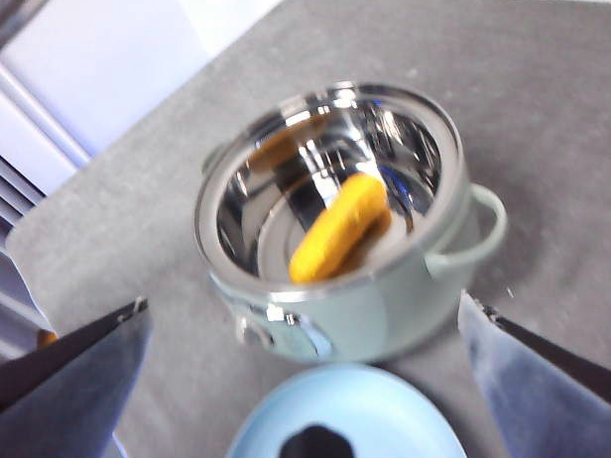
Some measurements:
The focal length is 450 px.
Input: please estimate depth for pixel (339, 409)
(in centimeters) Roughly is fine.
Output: 38 cm or so.
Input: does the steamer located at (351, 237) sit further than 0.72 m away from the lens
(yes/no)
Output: no
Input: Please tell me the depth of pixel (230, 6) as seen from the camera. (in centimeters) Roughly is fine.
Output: Roughly 124 cm.
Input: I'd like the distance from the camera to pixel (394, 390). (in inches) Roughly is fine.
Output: 14 in.
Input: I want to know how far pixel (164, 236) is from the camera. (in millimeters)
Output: 606 mm.
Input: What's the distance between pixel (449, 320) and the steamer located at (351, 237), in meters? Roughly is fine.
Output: About 0.11 m apart.
